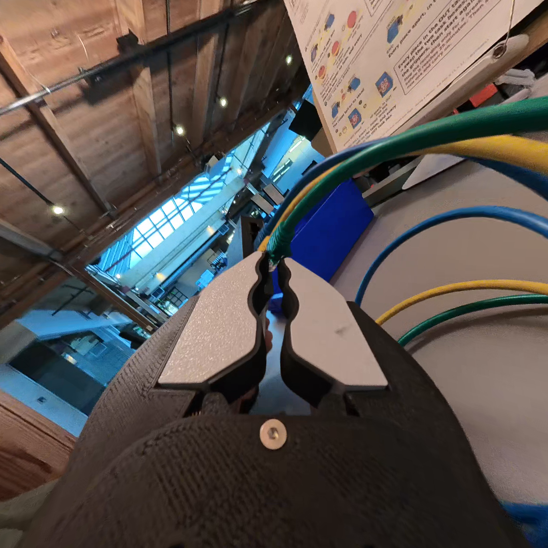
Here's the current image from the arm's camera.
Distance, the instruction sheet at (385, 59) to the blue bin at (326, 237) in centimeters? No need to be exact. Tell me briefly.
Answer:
About 27 cm, straight-line.
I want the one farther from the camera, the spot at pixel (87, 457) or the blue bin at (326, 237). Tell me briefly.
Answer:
My answer is the blue bin at (326, 237).
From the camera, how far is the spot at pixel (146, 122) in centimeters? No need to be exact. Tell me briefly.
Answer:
Depth: 366 cm.
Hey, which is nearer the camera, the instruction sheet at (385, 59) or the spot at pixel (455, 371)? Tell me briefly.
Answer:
The spot at pixel (455, 371), it seems.
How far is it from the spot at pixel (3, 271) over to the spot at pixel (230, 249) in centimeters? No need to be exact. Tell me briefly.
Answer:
Estimated: 559 cm.
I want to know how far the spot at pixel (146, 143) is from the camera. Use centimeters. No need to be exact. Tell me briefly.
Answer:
422 cm.
